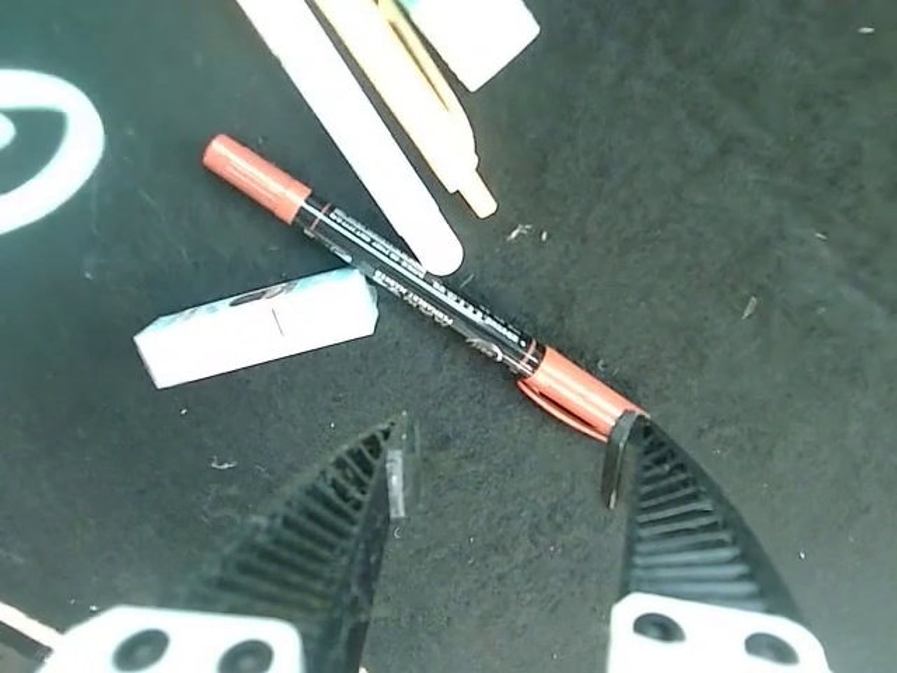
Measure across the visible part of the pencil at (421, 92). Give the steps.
True span ≈ 1.6 cm
Endpoints: (393, 113), (443, 78)
Apparent span = √((443 - 393)² + (113 - 78)²) = 61 px
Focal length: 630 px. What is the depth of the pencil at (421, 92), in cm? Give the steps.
Distance = focal length × true span / apparent span = 630 × 1.6 / 61 = 16.5 cm
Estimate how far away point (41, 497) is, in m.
0.207
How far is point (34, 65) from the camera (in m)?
0.165
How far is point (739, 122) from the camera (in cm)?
17.5
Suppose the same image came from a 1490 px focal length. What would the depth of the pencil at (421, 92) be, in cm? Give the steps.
Distance = focal length × true span / apparent span = 1490 × 1.6 / 61 = 39.1 cm
